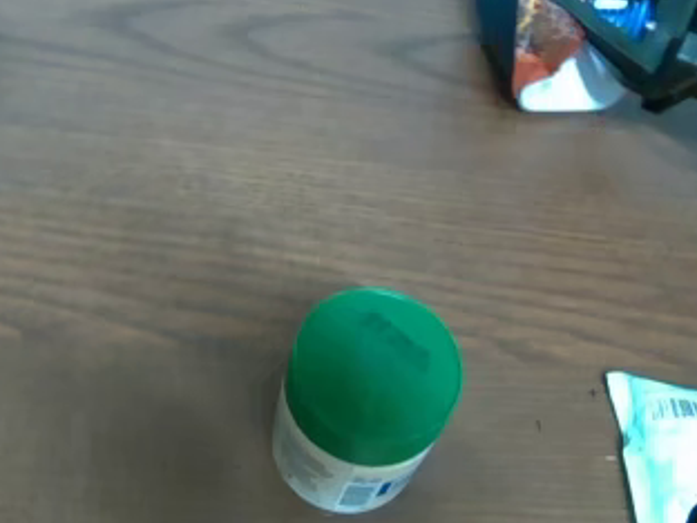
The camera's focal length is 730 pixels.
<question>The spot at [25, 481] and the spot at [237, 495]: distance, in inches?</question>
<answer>3.6 in</answer>
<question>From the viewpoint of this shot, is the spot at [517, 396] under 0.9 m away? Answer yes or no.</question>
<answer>yes</answer>
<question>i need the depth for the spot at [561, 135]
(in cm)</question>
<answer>49.2 cm</answer>
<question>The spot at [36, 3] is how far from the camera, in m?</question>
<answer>0.484 m</answer>
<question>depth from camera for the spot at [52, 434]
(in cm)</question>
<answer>31.5 cm</answer>
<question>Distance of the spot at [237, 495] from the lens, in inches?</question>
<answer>12.3 in</answer>
